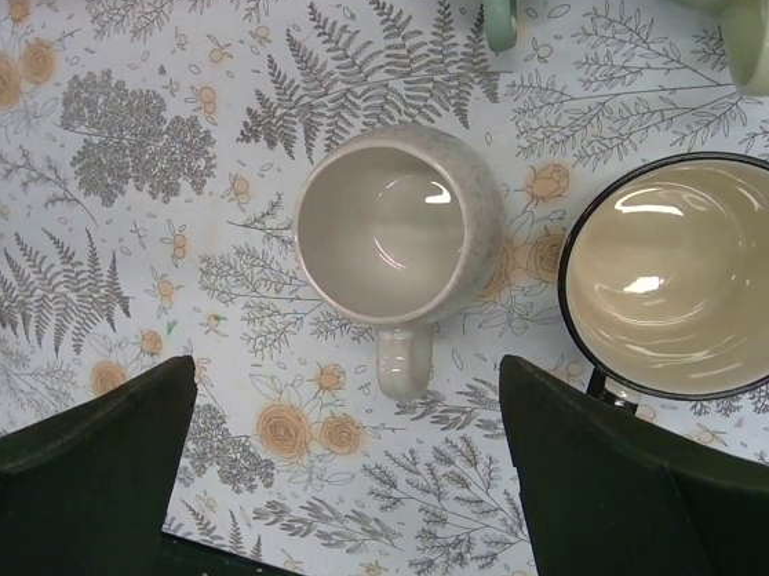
Going to the pale blue mug and then back again, does the gripper move leftward first, in the camera's view?
no
Relative to the pale blue mug, is steering to the left a move toward or away from it?
away from
